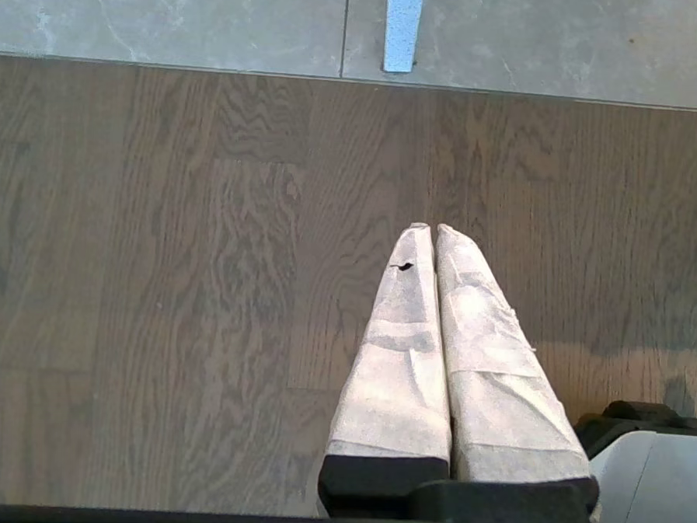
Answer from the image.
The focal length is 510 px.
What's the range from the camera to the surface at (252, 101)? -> 74.0 centimetres
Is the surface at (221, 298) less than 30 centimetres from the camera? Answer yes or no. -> No
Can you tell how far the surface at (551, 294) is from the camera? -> 68.7 centimetres
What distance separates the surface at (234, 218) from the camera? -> 71.3 centimetres
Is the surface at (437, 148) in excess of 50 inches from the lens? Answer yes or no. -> No
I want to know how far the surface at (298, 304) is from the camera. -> 69.3 centimetres
